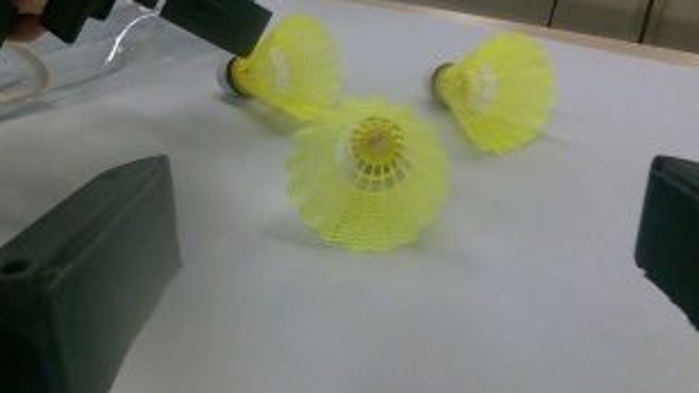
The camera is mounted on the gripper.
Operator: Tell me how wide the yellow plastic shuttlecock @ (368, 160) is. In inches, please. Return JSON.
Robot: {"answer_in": 2.5}
